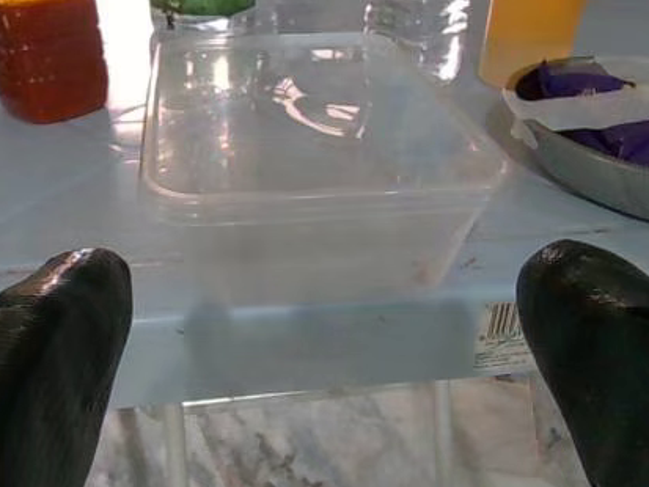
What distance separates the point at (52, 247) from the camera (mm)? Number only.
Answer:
246
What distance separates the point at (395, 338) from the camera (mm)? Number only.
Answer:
237
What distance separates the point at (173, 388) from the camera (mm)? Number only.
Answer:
228
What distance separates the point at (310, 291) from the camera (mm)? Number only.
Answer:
220
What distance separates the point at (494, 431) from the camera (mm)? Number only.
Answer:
1107
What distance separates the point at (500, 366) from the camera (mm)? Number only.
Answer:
254
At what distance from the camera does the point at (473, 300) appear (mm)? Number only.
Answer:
235
